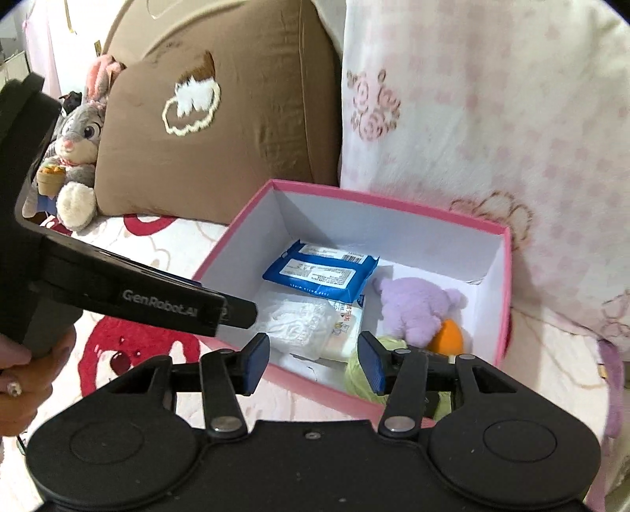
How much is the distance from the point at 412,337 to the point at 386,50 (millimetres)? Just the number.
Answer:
265
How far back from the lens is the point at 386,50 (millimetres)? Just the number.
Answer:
203
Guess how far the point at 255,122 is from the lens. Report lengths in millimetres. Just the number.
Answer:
312
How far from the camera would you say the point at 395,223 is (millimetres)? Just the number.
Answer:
311
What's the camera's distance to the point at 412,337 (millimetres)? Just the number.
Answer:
251
